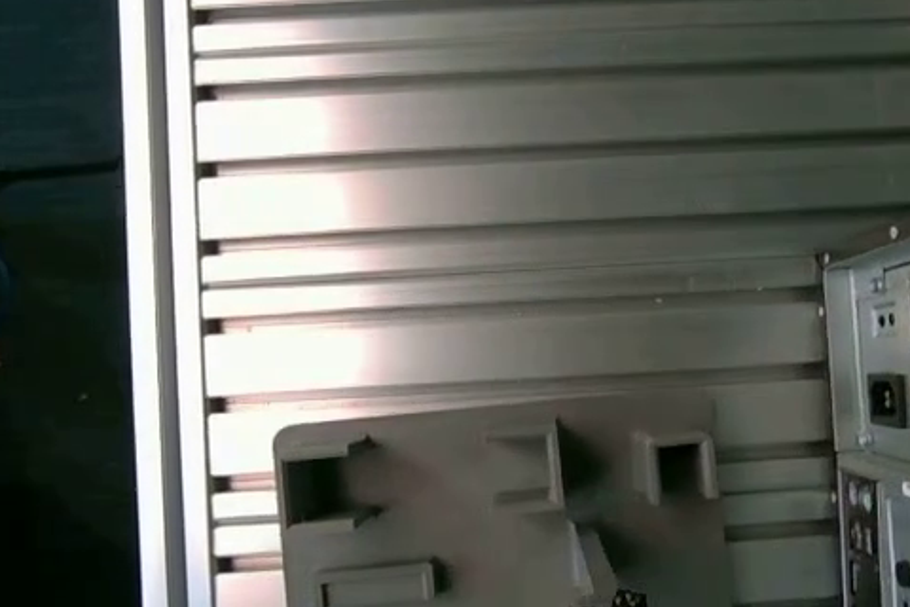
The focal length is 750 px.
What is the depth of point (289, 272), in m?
0.380
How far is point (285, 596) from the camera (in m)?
0.372
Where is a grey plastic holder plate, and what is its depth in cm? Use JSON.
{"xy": [444, 535], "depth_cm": 36.9}
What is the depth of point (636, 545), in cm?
37.1
